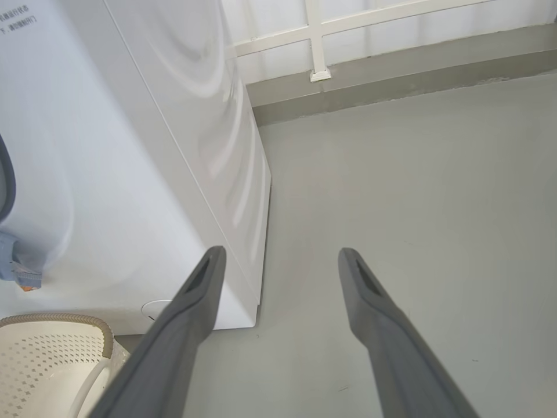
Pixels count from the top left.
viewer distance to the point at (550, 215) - 447 millimetres
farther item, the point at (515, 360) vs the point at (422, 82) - the point at (422, 82)
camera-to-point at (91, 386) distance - 293 millimetres
